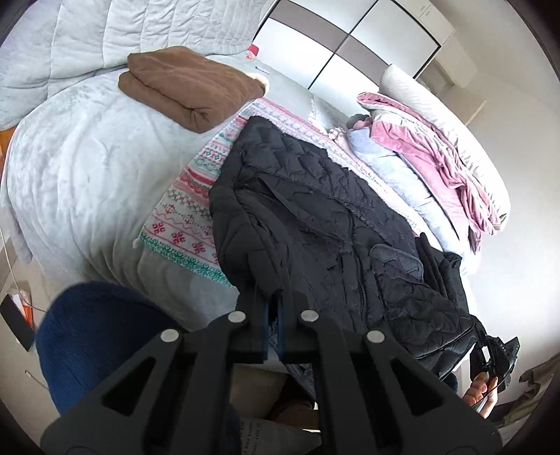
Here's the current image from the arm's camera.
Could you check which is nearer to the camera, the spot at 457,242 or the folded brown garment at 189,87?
The folded brown garment at 189,87.
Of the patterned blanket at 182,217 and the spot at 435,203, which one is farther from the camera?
The spot at 435,203.
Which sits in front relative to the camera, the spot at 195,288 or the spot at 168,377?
The spot at 168,377.
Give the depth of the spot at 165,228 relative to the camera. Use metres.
Roughly 0.226 meters.
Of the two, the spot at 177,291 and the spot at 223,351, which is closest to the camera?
The spot at 223,351.
